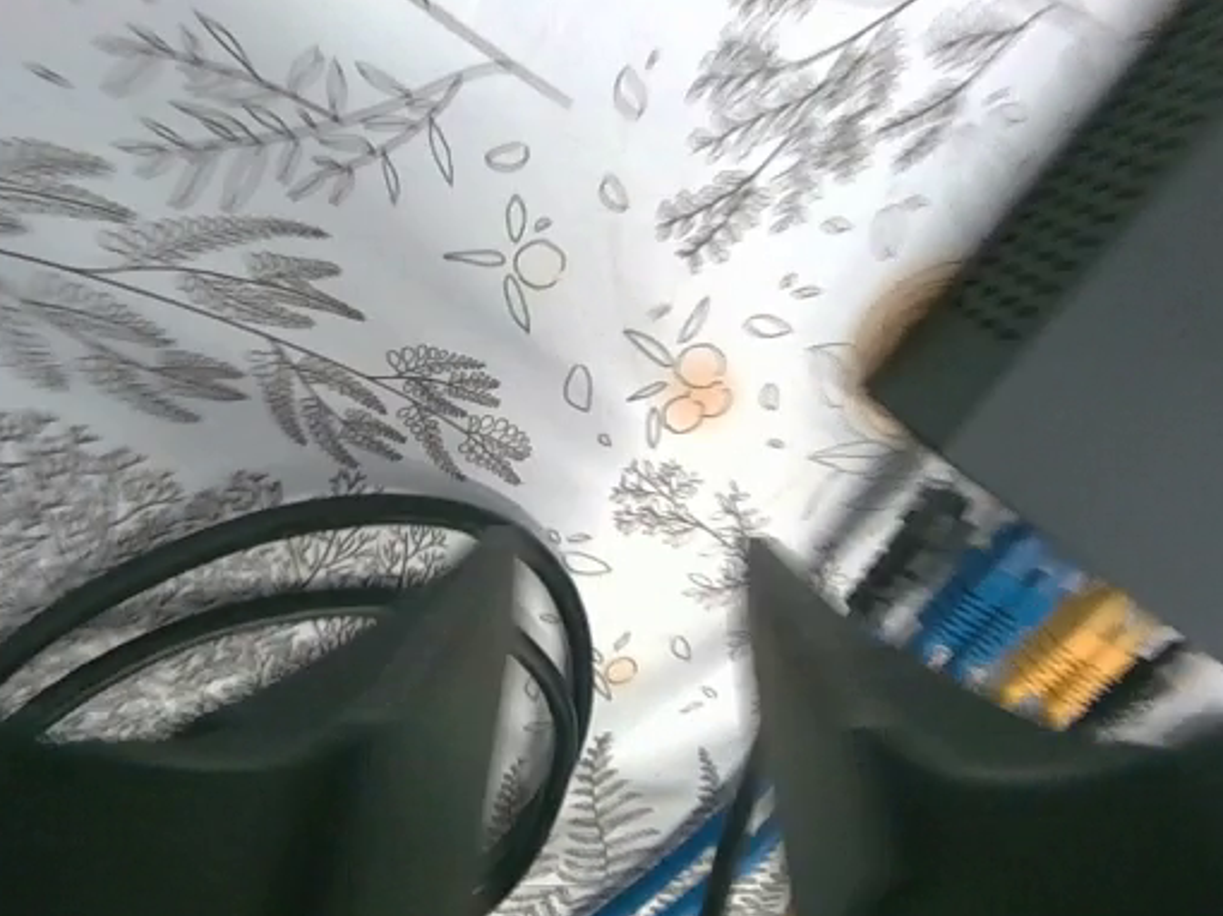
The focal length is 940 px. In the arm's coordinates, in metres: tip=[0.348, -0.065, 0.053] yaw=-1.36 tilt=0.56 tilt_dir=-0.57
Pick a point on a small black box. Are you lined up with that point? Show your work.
Small black box: at (1169, 360)
Spot straight below the gripper: (568, 476)
Error right in the picture ≈ 0.107 m
Error up in the picture ≈ 0.018 m
Picture right, in the arm's axes = (cos(yaw), sin(yaw)) = (cos(-1.36), sin(-1.36)) = (0.209, -0.978)
Picture up, in the arm's axes = (-sin(yaw), cos(yaw)) = (0.978, 0.209)
Move = error right × picture right + error up × picture up = 0.107 × (0.209, -0.978) + 0.018 × (0.978, 0.209) = (0.040, -0.101) m
Target = tip + move = (0.348, -0.065) + (0.040, -0.101) = (0.388, -0.166) m
Length of the move = √(0.040² + (-0.101)²) = 0.109 m
Lined up (within 0.02 m)? 0.109 ≥ 0.02, so no
